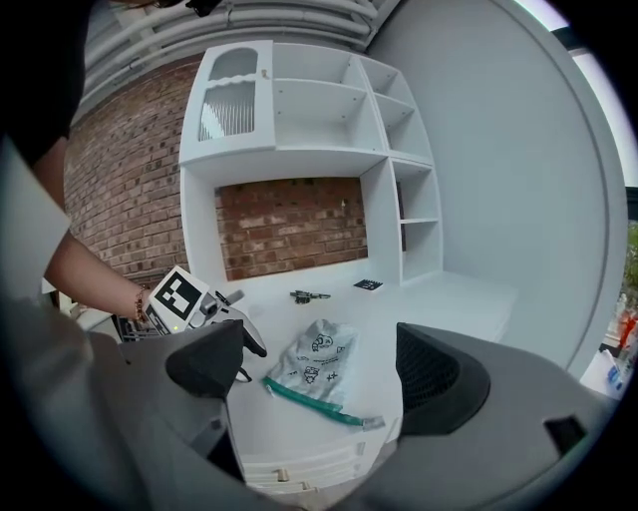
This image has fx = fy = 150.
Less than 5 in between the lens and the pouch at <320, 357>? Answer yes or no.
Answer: No
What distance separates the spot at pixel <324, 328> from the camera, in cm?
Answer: ~27.9 cm
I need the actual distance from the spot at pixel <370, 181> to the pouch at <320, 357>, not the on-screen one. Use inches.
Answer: ~26.8 in
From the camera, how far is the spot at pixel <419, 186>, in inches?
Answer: ~25.2 in
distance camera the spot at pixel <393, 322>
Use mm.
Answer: ~339 mm
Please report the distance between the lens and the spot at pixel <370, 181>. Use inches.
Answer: ~24.6 in
